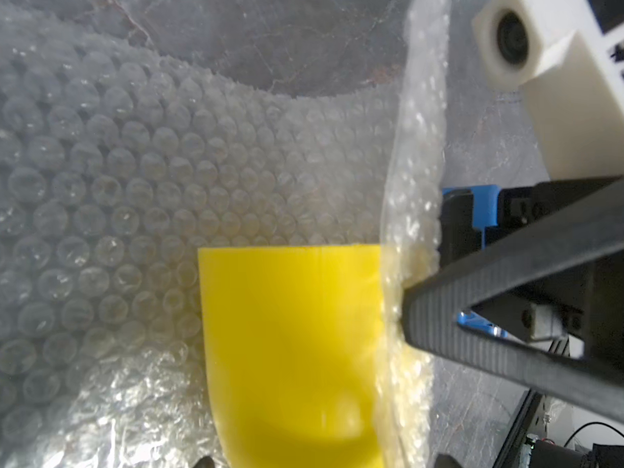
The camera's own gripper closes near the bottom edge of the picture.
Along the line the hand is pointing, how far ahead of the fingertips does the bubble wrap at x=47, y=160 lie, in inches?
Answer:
1.8 inches in the pointing direction.
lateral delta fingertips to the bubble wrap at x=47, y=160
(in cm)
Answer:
Around 8.5 centimetres to the left.
